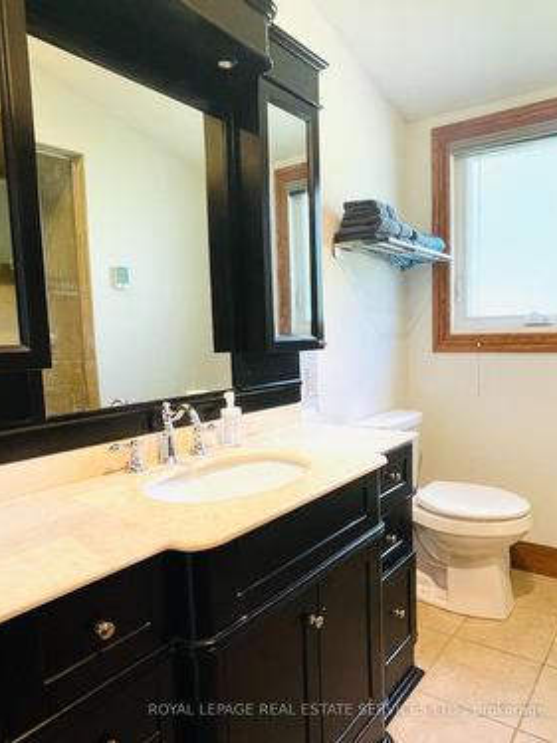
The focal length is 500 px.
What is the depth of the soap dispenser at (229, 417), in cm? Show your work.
Edges: (230, 390), (230, 445)
Actual span ≈ 16.0 cm
Span in the image = 445 − 390 = 55 px
Depth = focal length × actual span / span in the image = 500 × 16.0 / 55 = 145.5 cm
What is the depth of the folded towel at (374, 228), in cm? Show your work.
Edges: (336, 230), (411, 228)
Actual span ≈ 28.3 cm
Span in the image = √((411 − 336)² + (230 − 228)²) = 75 px
Depth = focal length × actual span / span in the image = 500 × 28.3 / 75 = 188.7 cm
